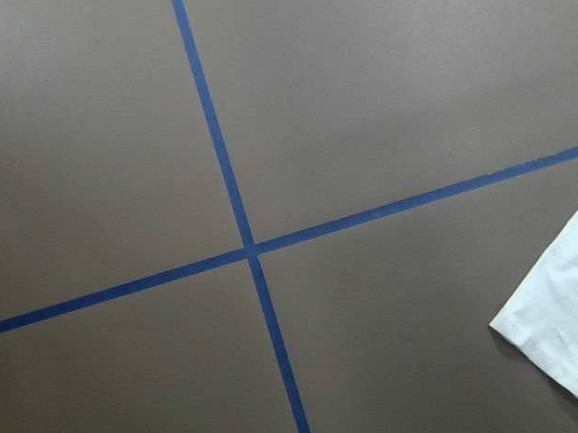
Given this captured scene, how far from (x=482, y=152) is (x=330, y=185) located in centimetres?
14.6

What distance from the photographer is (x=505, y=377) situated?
38.5 cm

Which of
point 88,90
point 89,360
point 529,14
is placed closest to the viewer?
point 89,360

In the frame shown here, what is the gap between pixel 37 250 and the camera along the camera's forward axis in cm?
37.9

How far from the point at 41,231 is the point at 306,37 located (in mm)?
298

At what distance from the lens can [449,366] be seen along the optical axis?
1.260 ft

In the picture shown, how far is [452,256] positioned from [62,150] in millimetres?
365

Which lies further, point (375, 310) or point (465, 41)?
point (465, 41)

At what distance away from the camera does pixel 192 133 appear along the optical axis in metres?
0.396

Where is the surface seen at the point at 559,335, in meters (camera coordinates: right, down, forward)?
(0.243, 0.107, 0.389)

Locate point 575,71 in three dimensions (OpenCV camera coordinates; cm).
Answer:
(27.7, -14.0, 41.8)

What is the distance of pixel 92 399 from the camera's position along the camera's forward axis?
368 millimetres

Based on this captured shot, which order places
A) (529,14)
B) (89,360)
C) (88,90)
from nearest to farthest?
(89,360), (88,90), (529,14)

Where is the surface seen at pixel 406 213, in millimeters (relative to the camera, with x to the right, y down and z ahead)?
(108, -3, 397)

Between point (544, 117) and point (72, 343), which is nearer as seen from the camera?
point (72, 343)

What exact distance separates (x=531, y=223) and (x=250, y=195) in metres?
0.260

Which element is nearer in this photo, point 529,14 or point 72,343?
point 72,343

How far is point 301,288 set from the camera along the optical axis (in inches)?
15.18

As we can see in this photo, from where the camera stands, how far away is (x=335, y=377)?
0.379m

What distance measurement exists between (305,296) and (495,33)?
0.310 meters

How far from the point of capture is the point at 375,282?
1.276 feet

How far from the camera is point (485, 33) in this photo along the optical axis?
1.370 feet

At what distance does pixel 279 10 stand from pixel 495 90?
21.9 cm
